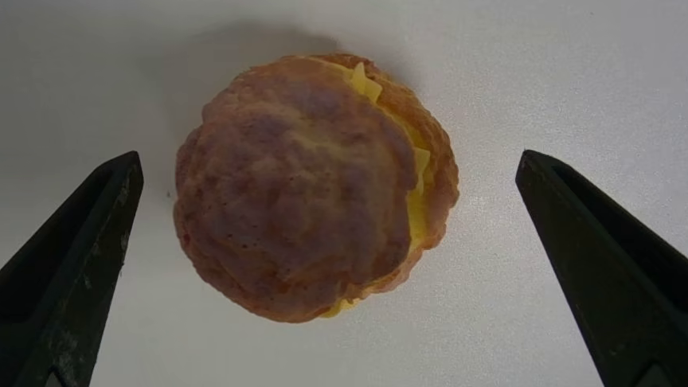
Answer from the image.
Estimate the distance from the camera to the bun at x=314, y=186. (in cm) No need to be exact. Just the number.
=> 11
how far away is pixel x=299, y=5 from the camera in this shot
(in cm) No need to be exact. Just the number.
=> 16
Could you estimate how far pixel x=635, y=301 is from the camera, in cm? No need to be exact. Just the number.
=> 9
